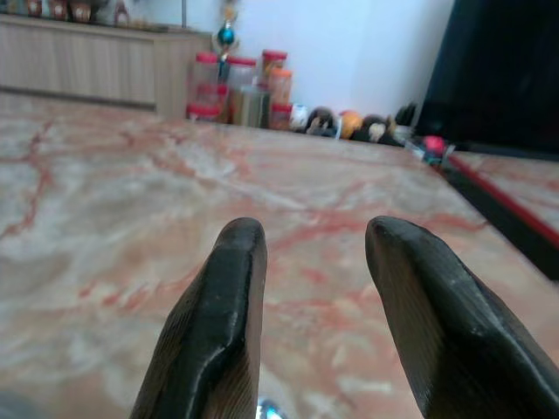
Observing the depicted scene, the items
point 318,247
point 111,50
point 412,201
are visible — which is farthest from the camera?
point 111,50

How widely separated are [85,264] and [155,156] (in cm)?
29.5

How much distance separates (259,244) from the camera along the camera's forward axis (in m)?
0.085

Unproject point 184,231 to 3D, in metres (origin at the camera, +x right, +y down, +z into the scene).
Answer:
(-0.103, 0.027, 0.384)

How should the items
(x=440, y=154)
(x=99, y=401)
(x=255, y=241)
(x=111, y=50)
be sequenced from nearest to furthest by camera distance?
(x=255, y=241) < (x=99, y=401) < (x=111, y=50) < (x=440, y=154)

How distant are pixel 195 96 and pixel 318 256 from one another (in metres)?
0.998

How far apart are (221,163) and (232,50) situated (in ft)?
3.282

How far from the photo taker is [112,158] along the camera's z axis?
0.551 m

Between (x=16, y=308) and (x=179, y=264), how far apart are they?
0.125 metres

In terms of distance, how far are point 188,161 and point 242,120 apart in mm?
665

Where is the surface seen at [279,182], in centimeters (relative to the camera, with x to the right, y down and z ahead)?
(0.0, -3.9, 54.7)

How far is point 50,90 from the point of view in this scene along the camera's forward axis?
939mm

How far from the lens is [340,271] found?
355mm

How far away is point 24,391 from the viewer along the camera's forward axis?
0.685ft

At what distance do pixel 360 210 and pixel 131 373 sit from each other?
350 millimetres

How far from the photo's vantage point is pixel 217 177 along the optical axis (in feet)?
1.740

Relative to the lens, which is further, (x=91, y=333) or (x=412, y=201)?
(x=412, y=201)

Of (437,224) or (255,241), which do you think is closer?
(255,241)

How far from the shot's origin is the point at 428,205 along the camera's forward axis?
53.7 centimetres

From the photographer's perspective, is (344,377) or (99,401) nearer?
(99,401)

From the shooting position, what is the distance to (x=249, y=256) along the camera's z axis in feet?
0.242

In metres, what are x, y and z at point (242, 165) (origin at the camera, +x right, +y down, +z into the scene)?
(-0.063, -0.070, 0.590)

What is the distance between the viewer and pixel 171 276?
0.315 meters
